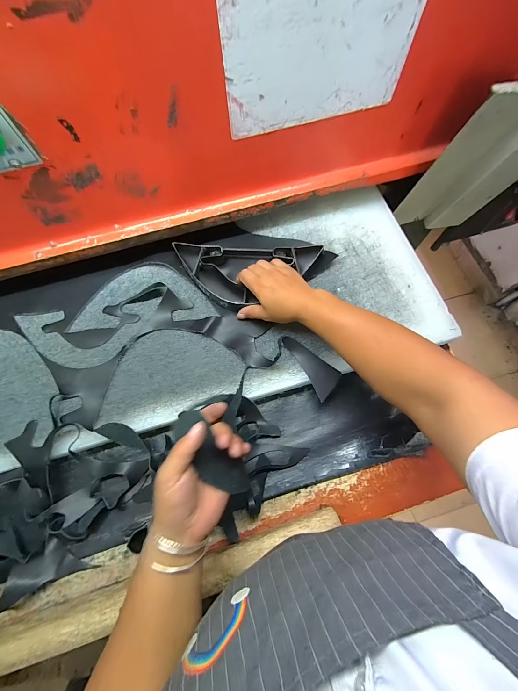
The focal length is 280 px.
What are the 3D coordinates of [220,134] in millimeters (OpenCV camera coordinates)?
(-53, -293, 386)

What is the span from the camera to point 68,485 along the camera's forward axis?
1.421ft

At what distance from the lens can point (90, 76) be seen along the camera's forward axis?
29.5 centimetres

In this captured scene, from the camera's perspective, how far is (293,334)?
1.573ft

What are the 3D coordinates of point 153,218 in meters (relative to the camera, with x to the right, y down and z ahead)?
(-0.180, -0.217, 0.472)

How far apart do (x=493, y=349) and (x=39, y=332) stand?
2.048m

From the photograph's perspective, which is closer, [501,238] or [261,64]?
[261,64]

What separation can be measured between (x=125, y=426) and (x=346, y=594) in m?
0.362

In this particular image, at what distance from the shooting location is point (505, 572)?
0.185 meters

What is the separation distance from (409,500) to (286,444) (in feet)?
0.639

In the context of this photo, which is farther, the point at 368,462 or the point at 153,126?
the point at 368,462

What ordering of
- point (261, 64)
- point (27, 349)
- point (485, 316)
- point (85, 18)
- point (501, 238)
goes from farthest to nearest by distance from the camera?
point (485, 316)
point (501, 238)
point (27, 349)
point (261, 64)
point (85, 18)

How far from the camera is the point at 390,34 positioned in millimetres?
337

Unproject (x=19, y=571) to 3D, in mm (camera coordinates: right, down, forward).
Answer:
(-314, 297, 365)

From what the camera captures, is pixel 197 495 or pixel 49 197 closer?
pixel 197 495

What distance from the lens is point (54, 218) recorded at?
42.2 cm

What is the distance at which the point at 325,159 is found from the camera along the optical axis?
1.549 ft

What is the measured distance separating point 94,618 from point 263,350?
0.409 meters

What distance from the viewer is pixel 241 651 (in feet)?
0.611

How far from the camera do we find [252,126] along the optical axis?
38.8 cm

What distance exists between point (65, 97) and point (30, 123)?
5.1cm

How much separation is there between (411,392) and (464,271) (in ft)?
5.942

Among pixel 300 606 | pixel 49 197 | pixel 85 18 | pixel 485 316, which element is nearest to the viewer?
pixel 300 606
